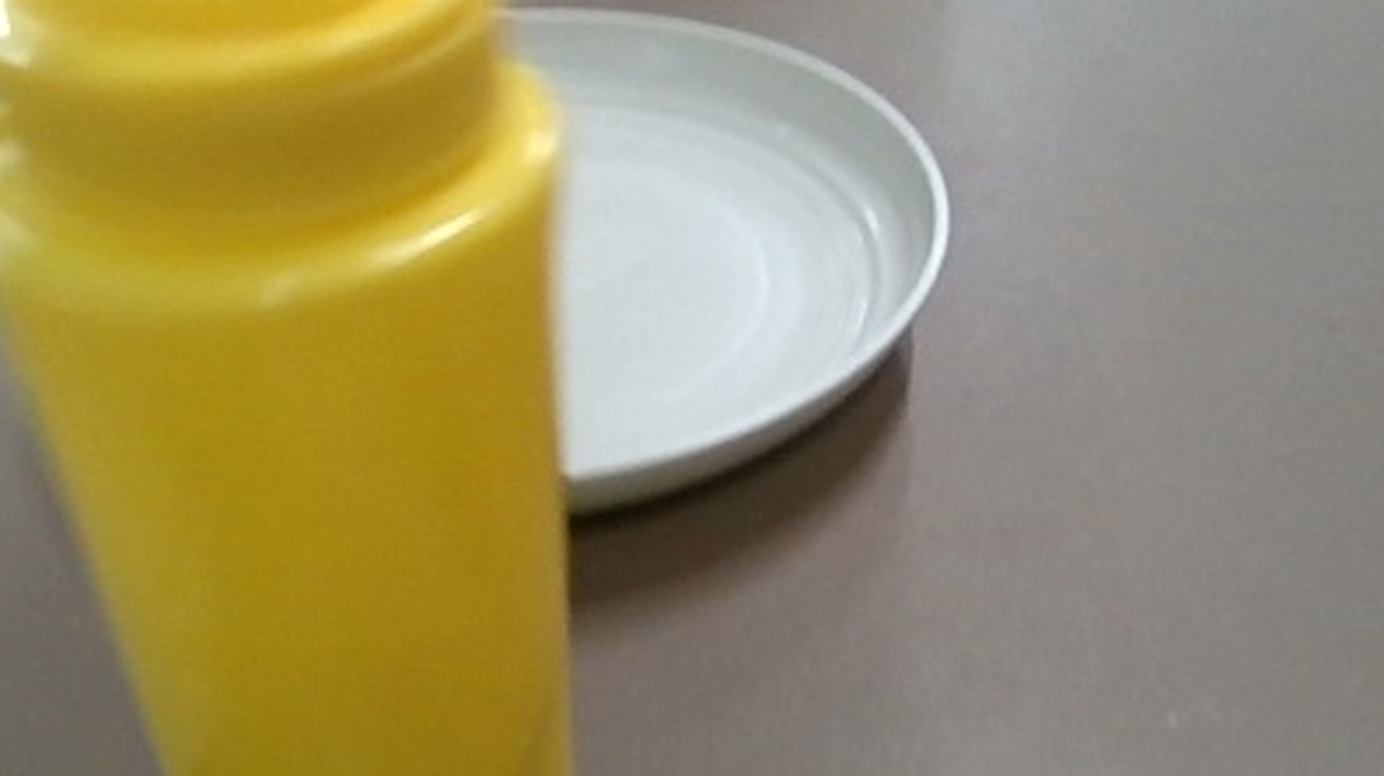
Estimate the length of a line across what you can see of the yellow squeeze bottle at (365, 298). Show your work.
True size ~ 4.1 cm
Edge pixels: (38, 422), (551, 228)
Size in the image = sqrt((551 - 38)**2 + (422 - 228)**2) = 548 px
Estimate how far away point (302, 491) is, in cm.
10.3
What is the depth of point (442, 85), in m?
0.092
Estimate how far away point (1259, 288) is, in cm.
32.4
